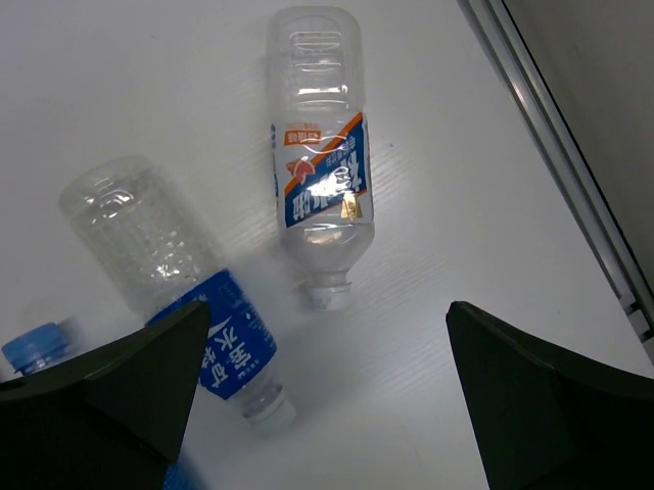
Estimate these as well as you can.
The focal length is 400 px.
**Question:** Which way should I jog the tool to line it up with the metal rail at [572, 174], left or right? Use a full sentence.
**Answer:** In this image, the metal rail at [572, 174] sits on the gripper's right.

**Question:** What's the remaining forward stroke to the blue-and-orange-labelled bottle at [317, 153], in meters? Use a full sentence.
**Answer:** Looking down the gripper's axis, the fingertips are behind the blue-and-orange-labelled bottle at [317, 153] by 0.125 meters.

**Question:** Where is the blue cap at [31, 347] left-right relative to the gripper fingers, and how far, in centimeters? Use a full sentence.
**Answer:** The off-center distance of the blue cap at [31, 347] from the gripper centerline is 18.8 centimeters left.

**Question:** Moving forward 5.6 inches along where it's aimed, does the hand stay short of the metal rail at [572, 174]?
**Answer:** Yes

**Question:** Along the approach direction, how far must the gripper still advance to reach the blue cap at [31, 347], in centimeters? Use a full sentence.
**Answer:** For the fingertips to be even with the blue cap at [31, 347], the arm must advance 3.8 centimeters.

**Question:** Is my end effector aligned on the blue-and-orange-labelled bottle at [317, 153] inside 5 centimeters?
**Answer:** Yes

